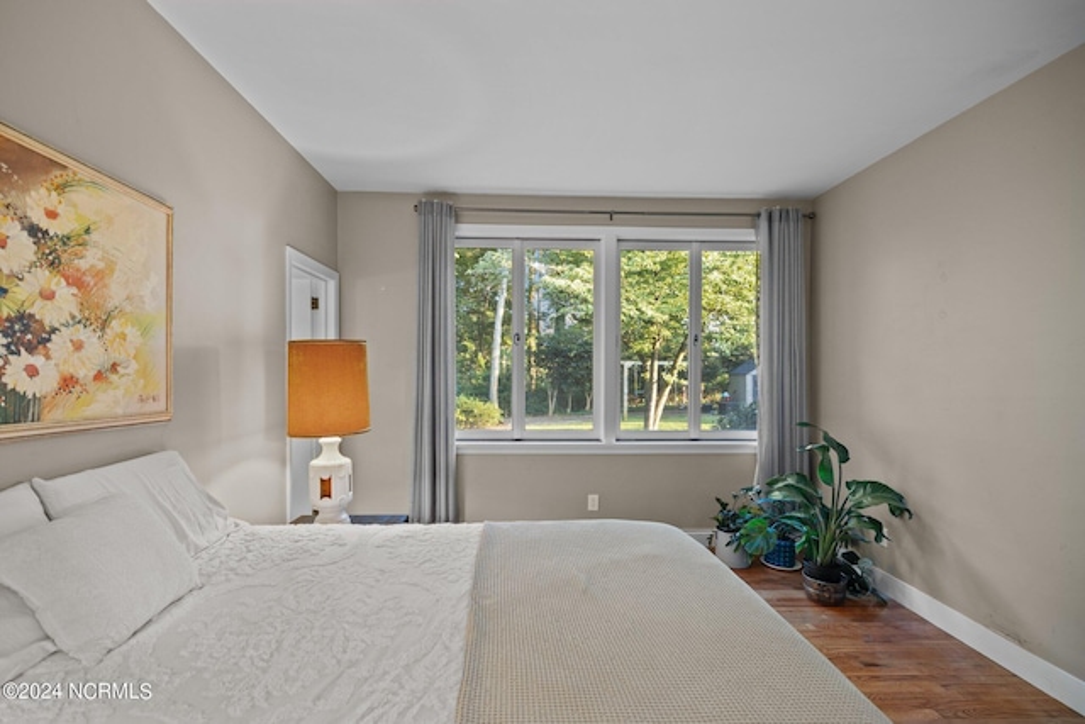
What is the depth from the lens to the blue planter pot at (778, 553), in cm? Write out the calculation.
Edges: (760, 560), (797, 560)
True size parallel to the image plane ≈ 24.6 cm
Apparent size = 797 - 760 = 37 px
Focal length ≈ 480 px
Distance from the camera = focal length * true size / apparent size = 480 * 24.6 / 37 = 319.1 cm
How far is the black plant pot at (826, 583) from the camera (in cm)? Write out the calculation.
Edges: (824, 564), (824, 606)
True size parallel to the image plane ≈ 24.0 cm
Apparent size = 606 - 564 = 42 px
Distance from the camera = focal length * true size / apparent size = 480 * 24.0 / 42 = 274.3 cm
